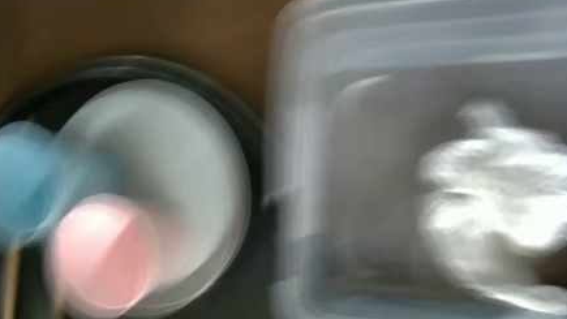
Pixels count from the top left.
length the pink cup please
I need it in inches.
4.3 in

Please work out how wide the pink cup is. I need it in inches.
3.0 in

